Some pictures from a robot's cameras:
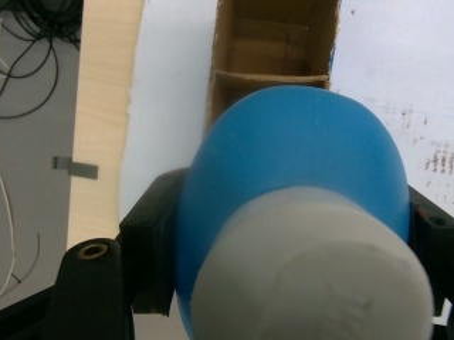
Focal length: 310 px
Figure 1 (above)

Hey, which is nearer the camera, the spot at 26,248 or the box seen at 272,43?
the box seen at 272,43
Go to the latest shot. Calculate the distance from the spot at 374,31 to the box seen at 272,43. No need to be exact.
134mm
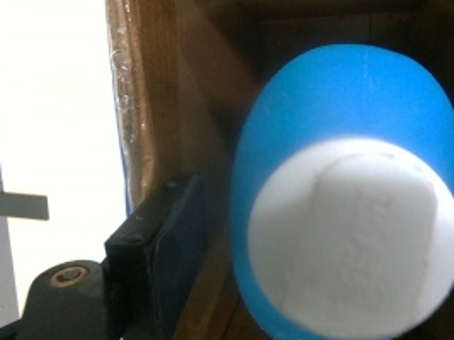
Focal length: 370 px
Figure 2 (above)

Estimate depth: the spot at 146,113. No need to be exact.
94mm
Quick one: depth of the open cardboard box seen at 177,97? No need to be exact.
112mm
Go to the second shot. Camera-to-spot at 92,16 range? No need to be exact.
279mm
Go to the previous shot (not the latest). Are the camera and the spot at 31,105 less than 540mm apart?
no
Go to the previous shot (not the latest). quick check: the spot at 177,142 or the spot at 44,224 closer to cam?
the spot at 177,142
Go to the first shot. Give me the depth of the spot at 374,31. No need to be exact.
392mm
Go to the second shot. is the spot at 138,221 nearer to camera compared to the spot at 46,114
yes
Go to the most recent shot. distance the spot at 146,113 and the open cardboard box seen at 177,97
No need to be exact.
19mm
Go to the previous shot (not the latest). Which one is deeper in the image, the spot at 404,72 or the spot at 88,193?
the spot at 88,193
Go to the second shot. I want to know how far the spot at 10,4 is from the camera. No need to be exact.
301mm
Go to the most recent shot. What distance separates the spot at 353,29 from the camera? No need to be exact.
214mm
